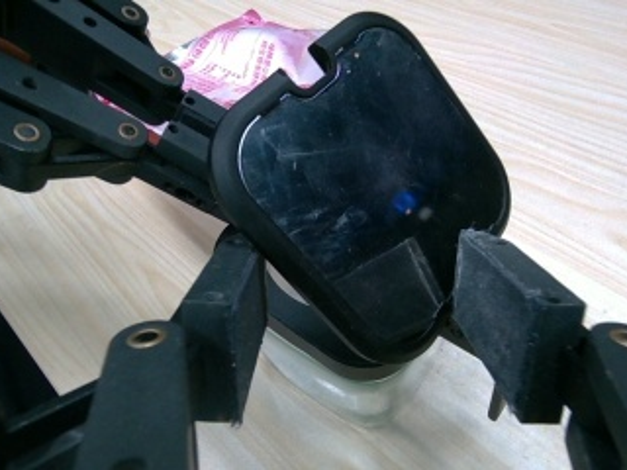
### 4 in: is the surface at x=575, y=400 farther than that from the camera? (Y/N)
N

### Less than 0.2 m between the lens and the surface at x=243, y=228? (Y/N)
Y

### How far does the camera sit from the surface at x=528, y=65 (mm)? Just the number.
318

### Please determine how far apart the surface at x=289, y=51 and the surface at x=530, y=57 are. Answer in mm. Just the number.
196

